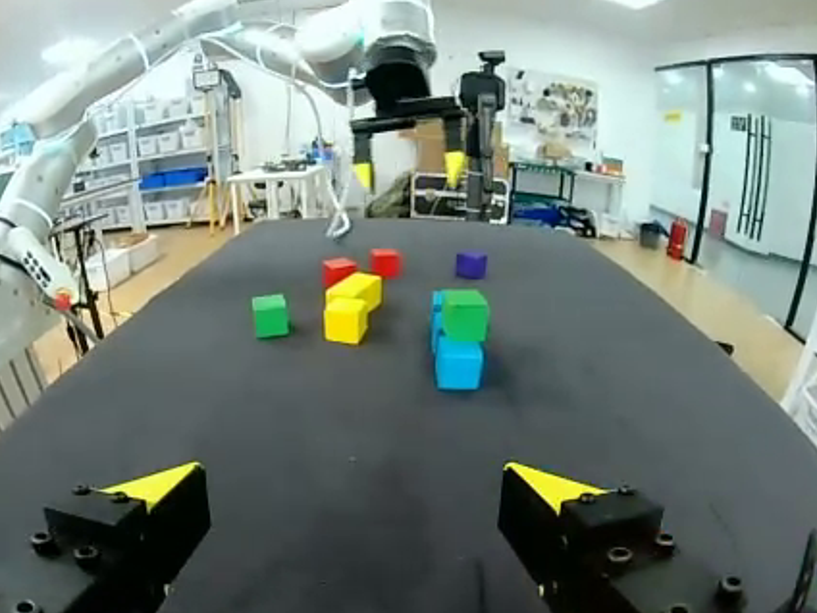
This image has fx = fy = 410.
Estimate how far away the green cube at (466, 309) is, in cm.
30.8
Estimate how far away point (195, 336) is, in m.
0.37
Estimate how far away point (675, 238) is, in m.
3.52
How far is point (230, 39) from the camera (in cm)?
61.5
